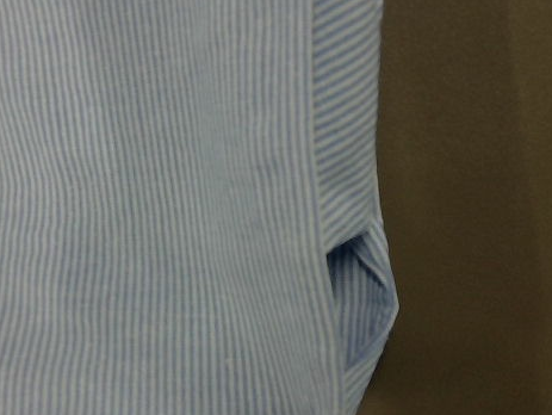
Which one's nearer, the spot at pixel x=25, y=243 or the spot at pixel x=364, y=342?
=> The spot at pixel x=364, y=342
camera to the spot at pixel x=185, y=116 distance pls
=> 0.166 m
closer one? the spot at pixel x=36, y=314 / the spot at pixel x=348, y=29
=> The spot at pixel x=348, y=29
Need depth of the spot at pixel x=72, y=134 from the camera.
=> 0.174 m
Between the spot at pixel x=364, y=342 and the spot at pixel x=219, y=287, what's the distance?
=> 0.045 m
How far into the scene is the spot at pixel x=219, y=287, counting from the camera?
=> 0.168 m
